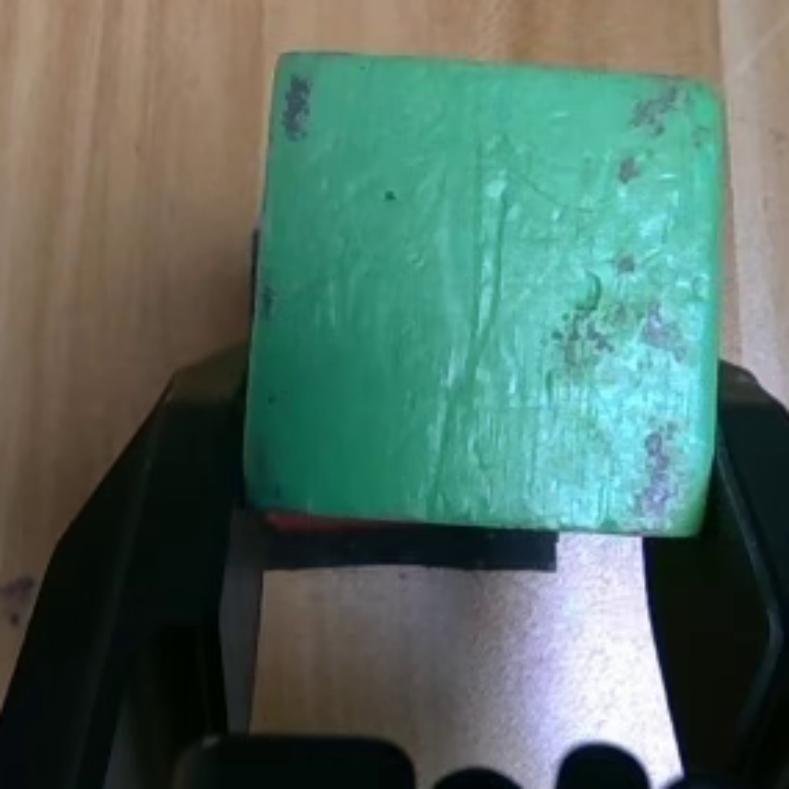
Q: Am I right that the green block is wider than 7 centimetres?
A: no
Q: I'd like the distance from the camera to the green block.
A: approximately 9.0 centimetres
